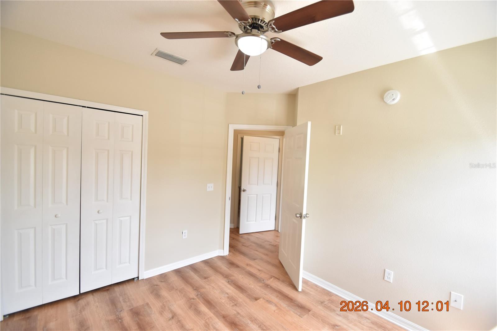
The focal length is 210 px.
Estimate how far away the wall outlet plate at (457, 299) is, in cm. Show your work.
Opposite edges: (456, 292), (456, 308)
Actual span ≈ 13.5 cm
Span in the image = 308 - 292 = 16 px
Distance = focal length * actual span / span in the image = 210 * 13.5 / 16 = 177.2 cm
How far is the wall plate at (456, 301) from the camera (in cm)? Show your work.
Opposite edges: (456, 292), (456, 308)
Actual span ≈ 13.5 cm
Span in the image = 308 - 292 = 16 px
Distance = focal length * actual span / span in the image = 210 * 13.5 / 16 = 177.2 cm
